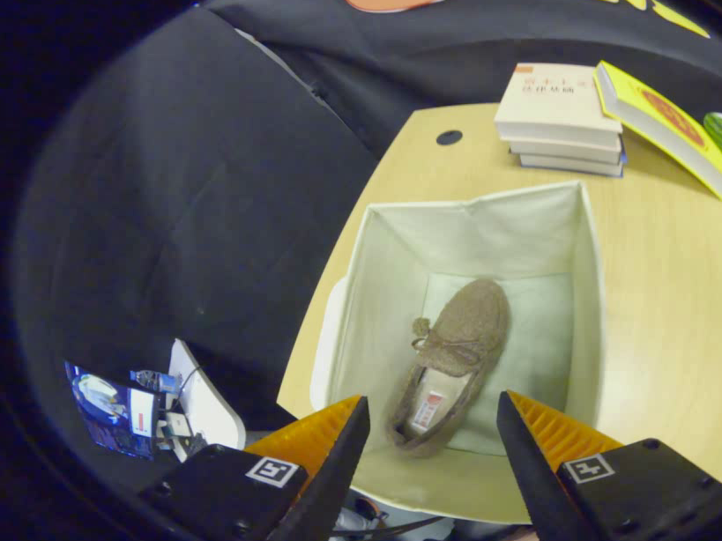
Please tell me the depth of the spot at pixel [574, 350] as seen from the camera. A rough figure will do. 22 cm.
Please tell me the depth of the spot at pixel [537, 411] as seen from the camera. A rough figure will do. 10 cm.
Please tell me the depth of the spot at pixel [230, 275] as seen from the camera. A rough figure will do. 83 cm.
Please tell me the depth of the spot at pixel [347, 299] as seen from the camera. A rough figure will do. 23 cm.
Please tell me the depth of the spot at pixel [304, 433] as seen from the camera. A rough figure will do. 10 cm.
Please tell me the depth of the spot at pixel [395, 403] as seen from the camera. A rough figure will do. 27 cm.
